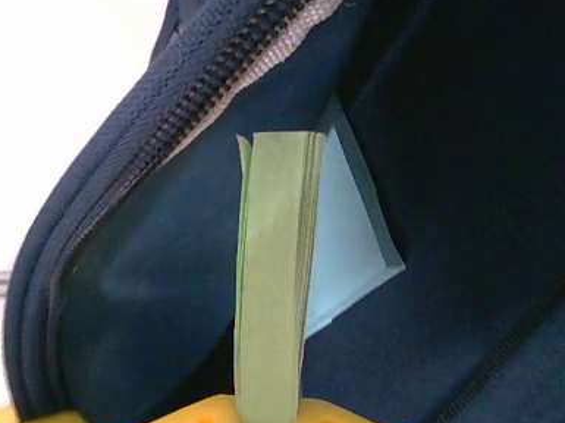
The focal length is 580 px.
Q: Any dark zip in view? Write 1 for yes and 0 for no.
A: 1
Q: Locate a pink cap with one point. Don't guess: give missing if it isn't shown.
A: missing
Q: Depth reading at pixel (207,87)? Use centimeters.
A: Somewhere near 10.1 centimeters.
